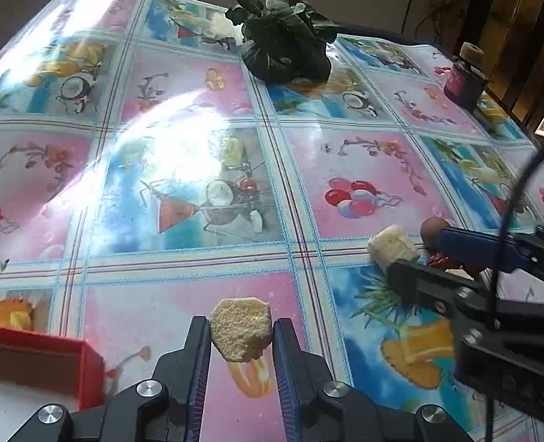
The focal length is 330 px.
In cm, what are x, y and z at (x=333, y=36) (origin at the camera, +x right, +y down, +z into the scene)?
(8.5, -24.4, 38.0)

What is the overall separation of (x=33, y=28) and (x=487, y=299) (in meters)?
0.503

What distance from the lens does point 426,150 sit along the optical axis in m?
0.304

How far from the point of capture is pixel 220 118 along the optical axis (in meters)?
0.288

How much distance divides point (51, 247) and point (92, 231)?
3.3 cm

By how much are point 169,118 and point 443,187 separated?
0.849ft

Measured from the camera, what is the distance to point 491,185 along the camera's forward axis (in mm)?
289

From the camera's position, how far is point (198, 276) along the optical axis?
0.616 ft

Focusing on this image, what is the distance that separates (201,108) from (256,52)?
107 millimetres

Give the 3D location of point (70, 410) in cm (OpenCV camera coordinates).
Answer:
(-10.2, 9.6, 12.2)

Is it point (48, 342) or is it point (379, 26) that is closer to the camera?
point (48, 342)

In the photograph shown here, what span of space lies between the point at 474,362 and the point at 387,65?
47.1 cm

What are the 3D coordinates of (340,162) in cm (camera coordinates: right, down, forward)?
(5.7, -4.9, 26.7)

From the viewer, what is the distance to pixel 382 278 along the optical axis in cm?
20.3

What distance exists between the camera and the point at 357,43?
487 mm

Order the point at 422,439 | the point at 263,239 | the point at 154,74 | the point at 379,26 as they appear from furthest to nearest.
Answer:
the point at 379,26 → the point at 154,74 → the point at 263,239 → the point at 422,439

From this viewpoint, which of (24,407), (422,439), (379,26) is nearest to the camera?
(422,439)

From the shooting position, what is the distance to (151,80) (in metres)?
0.309

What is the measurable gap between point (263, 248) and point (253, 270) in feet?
0.055

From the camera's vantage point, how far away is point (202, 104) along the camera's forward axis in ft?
0.992

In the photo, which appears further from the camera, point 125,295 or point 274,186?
point 274,186

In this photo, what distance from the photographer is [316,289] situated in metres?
0.192

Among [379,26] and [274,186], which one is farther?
[379,26]
